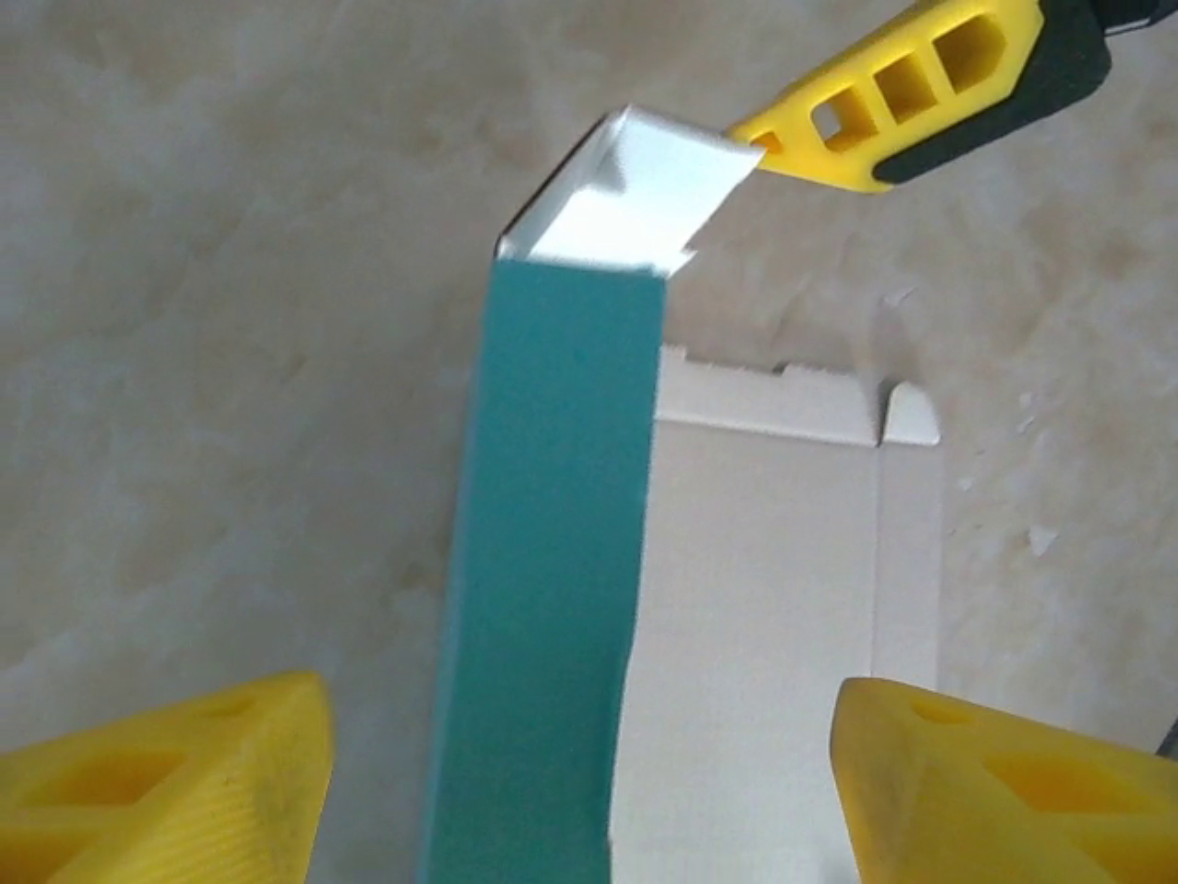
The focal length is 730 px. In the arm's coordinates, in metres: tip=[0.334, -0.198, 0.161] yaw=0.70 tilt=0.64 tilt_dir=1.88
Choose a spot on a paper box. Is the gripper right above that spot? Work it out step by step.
Paper box: at (792, 533)
Where the gripper would land: (573, 704)
Error right in the image ~ 0.119 m
Error up in the image ~ 0.025 m
Image right, in the arm's axes = (cos(yaw), sin(yaw)) = (cos(0.70), sin(0.70)) = (0.765, 0.644)
Image up, in the arm's axes = (-sin(yaw), cos(yaw)) = (-0.644, 0.765)
Move = error right * image right + error up * image up = 0.119 * (0.765, 0.644) + 0.025 * (-0.644, 0.765) = (0.075, 0.096) m
Goal = tip + move = (0.334, -0.198) + (0.075, 0.096) = (0.409, -0.102) m
Distance to move = sqrt(0.075**2 + 0.096**2) = 0.122 m
Lined up (within 0.02 m)? 0.122 >= 0.02, so no
